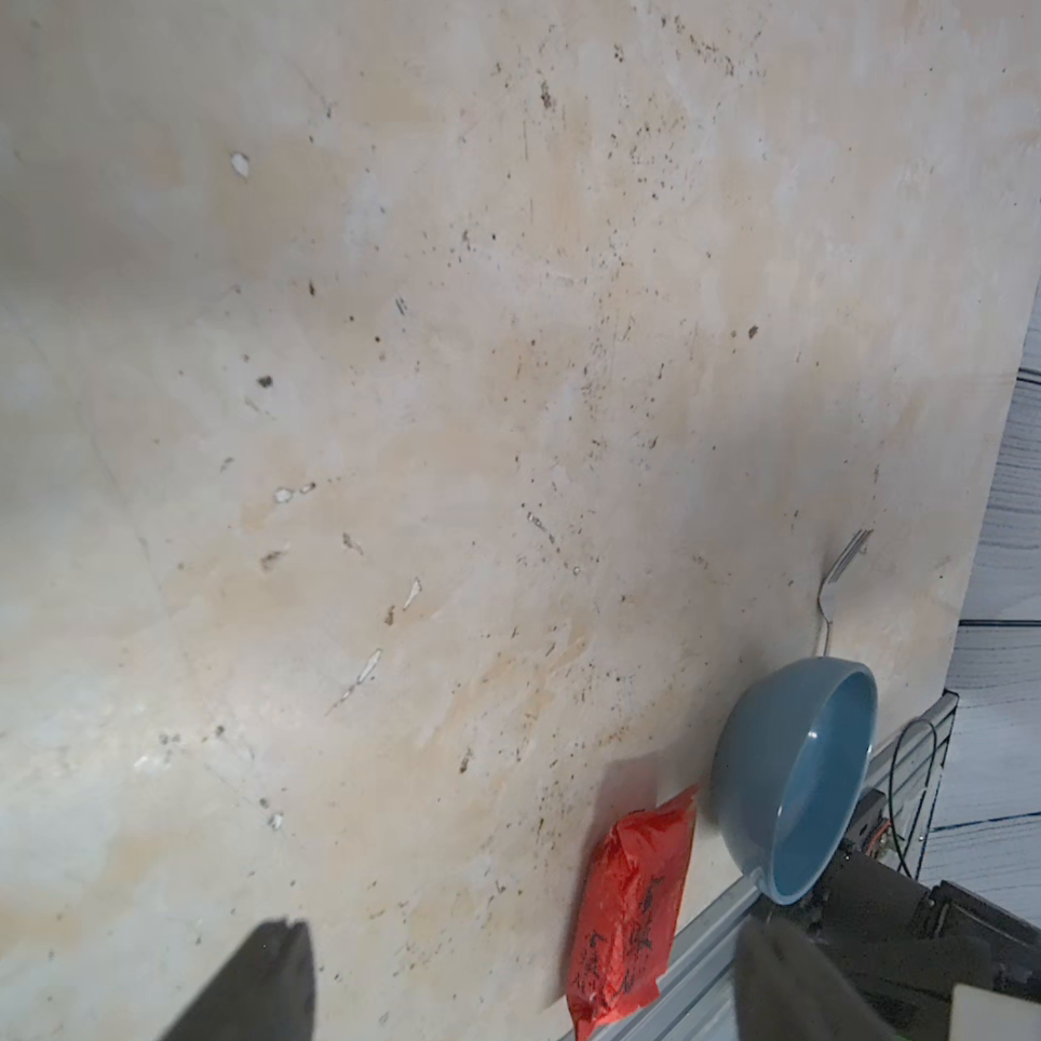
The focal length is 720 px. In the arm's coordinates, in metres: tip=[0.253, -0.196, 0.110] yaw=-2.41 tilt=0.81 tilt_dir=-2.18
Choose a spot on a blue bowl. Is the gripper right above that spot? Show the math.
Blue bowl: pixel (799, 729)
Where the gripper would land: (190, 679)
Offset right in the picture ≈ 0.243 m
Offset up in the picture ≈ -0.100 m
Picture right, in the arm's axes = (cos(yaw), sin(yaw)) = (cos(-2.41), sin(-2.41)) = (-0.744, -0.668)
Picture up, in the arm's axes = (-sin(yaw), cos(yaw)) = (0.668, -0.744)
Move = offset right × picture right + offset up × picture up = 0.243 × (-0.744, -0.668) + (-0.100) × (0.668, -0.744) = (-0.248, -0.088) m
Goal = tip + move = (0.253, -0.196) + (-0.248, -0.088) = (0.005, -0.284) m
Length of the move = √((-0.248)² + (-0.088)²) = 0.263 m
Lined up (within 0.02 m)? 0.263 ≥ 0.02, so no
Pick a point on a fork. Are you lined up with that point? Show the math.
Fork: pixel (857, 544)
Where the gripper would land: (190, 679)
Offset right in the picture ≈ 0.362 m
Offset up in the picture ≈ -0.052 m, ignoring height (the point only appears above the landing spot because of the viewpoint)
Picture right, in the arm's axes = (cos(yaw), sin(yaw)) = (cos(-2.41), sin(-2.41)) = (-0.744, -0.668)
Picture up, in the arm's axes = (-sin(yaw), cos(yaw)) = (0.668, -0.744)
Move = offset right × picture right + offset up × picture up = 0.362 × (-0.744, -0.668) + (-0.052) × (0.668, -0.744) = (-0.304, -0.203) m
Goal = tip + move = (0.253, -0.196) + (-0.304, -0.203) = (-0.051, -0.399) m
Length of the move = √((-0.304)² + (-0.203)²) = 0.366 m
Lined up (within 0.02 m)? 0.366 ≥ 0.02, so no
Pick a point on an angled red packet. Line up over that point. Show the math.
Angled red packet: pixel (626, 922)
Where the gripper would land: (190, 679)
Offset right in the picture ≈ 0.139 m
Offset up in the picture ≈ -0.141 m
Picture right, in the arm's axes = (cos(yaw), sin(yaw)) = (cos(-2.41), sin(-2.41)) = (-0.744, -0.668)
Picture up, in the arm's axes = (-sin(yaw), cos(yaw)) = (0.668, -0.744)
Move = offset right × picture right + offset up × picture up = 0.139 × (-0.744, -0.668) + (-0.141) × (0.668, -0.744) = (-0.198, 0.012) m
Goal = tip + move = (0.253, -0.196) + (-0.198, 0.012) = (0.055, -0.184) m
Length of the move = √((-0.198)² + 0.012²) = 0.198 m
Lined up before the move (within 0.02 m)? 0.198 ≥ 0.02, so no
